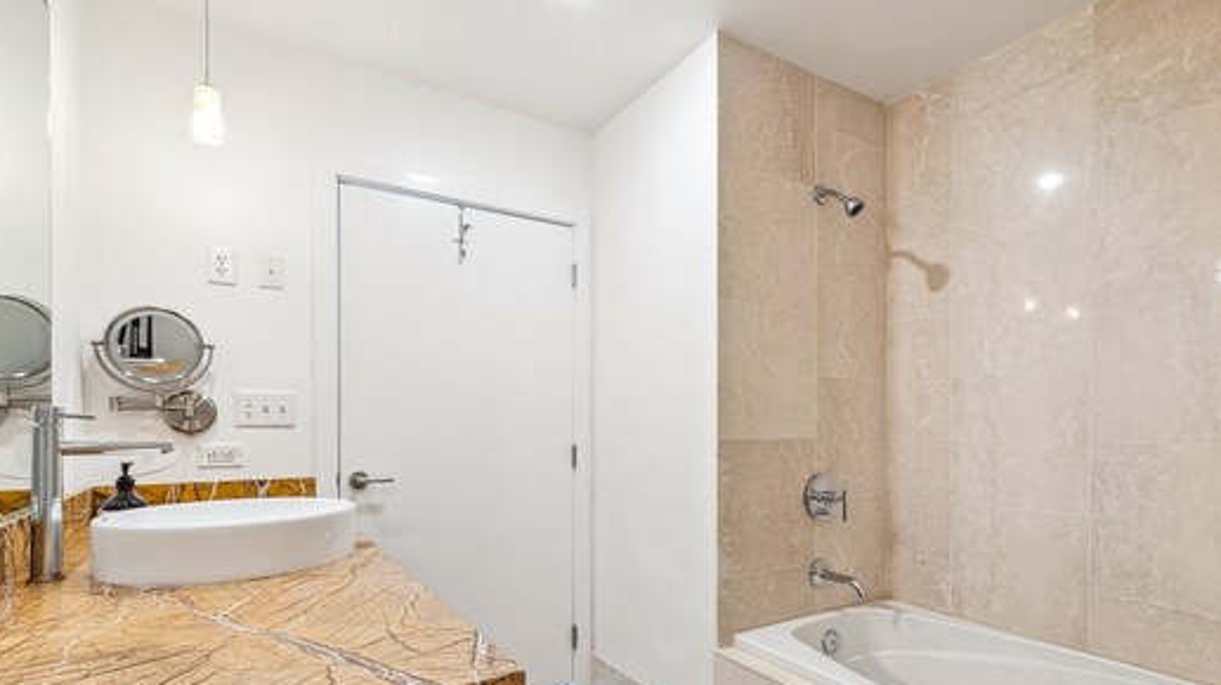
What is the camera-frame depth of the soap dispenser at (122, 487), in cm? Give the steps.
Opposite edges: (124, 462), (124, 510)
Real size across the view ≈ 11.2 cm
Size in the image = 510 − 462 = 48 px
Focal length ≈ 620 px
Distance = focal length × real size / size in the image = 620 × 11.2 / 48 = 144.7 cm
